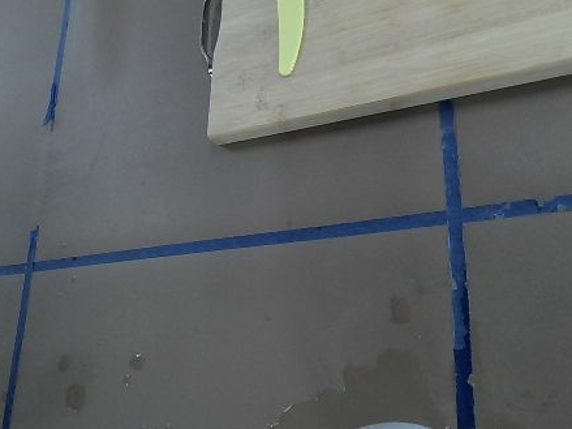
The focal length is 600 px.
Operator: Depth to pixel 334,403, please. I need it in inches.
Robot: Roughly 15.5 inches.
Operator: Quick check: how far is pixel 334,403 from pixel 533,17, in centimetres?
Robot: They're about 27.8 centimetres apart.
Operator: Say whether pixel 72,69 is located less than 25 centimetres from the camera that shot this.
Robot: nope
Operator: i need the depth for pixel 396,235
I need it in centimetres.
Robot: Looks like 40.8 centimetres.
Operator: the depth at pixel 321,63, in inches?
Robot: Looks like 18.1 inches.
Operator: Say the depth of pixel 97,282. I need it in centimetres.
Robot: Maybe 52.3 centimetres.
